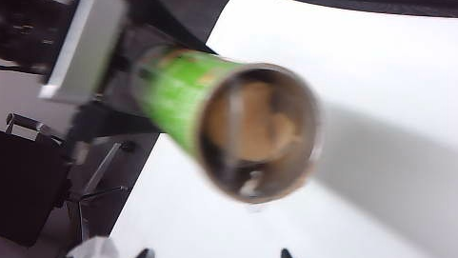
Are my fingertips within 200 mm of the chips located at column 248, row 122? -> yes
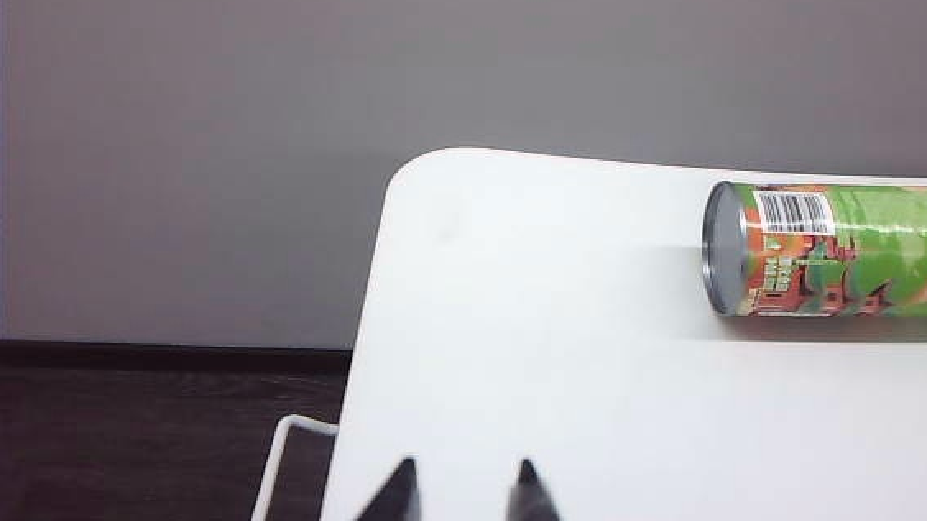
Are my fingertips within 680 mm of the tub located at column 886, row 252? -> yes
